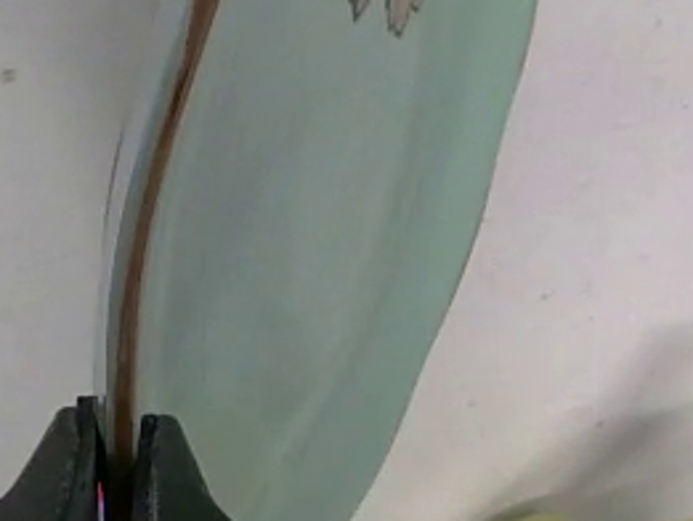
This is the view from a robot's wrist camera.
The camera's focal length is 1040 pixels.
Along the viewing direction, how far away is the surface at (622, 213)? Approx. 34.0 cm.
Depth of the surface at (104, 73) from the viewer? Approx. 24.0 cm.
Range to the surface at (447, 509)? Approx. 36.9 cm.
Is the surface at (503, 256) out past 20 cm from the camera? Yes.
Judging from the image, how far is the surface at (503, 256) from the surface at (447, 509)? Approx. 9.9 cm.
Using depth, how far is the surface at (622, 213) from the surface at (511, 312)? Approx. 4.5 cm.
